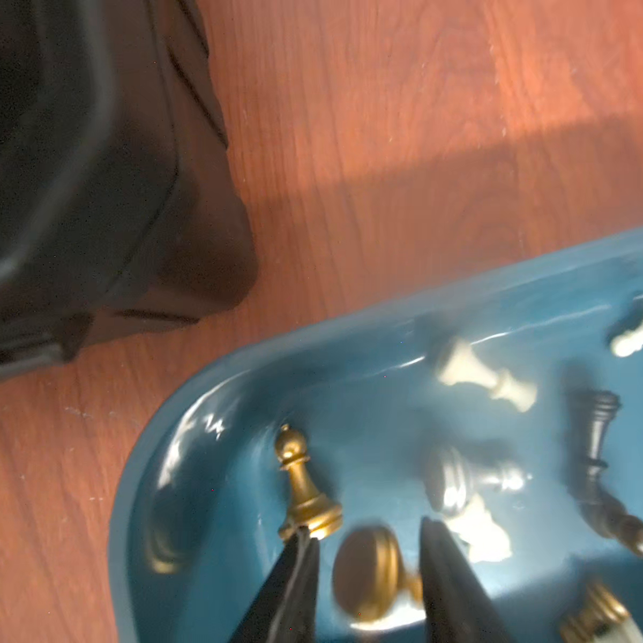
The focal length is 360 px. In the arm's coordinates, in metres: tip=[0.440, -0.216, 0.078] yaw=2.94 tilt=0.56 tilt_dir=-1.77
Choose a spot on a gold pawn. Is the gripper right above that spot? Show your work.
Gold pawn: pixel (305, 484)
Going straight down, the gripper lands at: (374, 462)
Error right in the image ≈ -0.028 m
Error up in the image ≈ -0.004 m
Image right, in the arm's axes = (cos(yaw), sin(yaw)) = (cos(2.94), sin(2.94)) = (-0.980, 0.200)
Image up, in the arm's axes = (-sin(yaw), cos(yaw)) = (-0.200, -0.980)
Move = error right × image right + error up × image up = -0.028 × (-0.980, 0.200) + (-0.004) × (-0.200, -0.980) = (0.028, -0.002) m
Goal = tip + move = (0.440, -0.216) + (0.028, -0.002) = (0.468, -0.218) m
Distance to move = √(0.028² + (-0.002)²) = 0.028 m
Lined up (within 0.02 m)? 0.028 ≥ 0.02, so no
